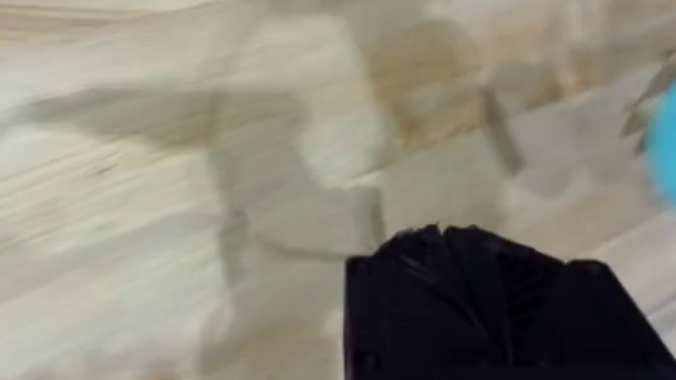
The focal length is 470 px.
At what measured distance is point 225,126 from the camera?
30.8 cm

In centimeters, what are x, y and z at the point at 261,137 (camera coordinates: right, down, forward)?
(-5.2, -3.5, 31.7)

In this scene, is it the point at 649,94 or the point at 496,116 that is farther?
the point at 649,94

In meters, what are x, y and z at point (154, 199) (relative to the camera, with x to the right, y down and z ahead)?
(-0.116, 0.006, 0.294)

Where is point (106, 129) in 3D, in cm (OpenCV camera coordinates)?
(-14.0, -3.7, 28.4)

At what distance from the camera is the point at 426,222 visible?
0.361 meters

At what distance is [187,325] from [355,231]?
13.1 cm

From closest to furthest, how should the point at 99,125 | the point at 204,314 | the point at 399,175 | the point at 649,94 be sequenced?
1. the point at 99,125
2. the point at 204,314
3. the point at 399,175
4. the point at 649,94

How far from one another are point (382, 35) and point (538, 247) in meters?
0.219

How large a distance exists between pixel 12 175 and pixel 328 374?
0.239 metres

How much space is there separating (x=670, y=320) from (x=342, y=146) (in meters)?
0.373

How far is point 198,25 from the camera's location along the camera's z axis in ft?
0.989

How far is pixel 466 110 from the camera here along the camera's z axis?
37.2cm

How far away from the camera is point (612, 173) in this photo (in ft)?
1.397

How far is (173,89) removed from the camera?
297 millimetres

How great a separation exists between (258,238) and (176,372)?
3.99 inches

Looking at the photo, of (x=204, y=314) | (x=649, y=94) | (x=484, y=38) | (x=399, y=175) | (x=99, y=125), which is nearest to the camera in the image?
(x=99, y=125)

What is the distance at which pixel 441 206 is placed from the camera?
1.200 feet

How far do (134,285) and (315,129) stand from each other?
0.156 m

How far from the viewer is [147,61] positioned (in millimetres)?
292

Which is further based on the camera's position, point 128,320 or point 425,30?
point 425,30

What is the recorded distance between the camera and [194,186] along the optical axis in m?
0.302

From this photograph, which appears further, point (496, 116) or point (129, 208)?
point (496, 116)
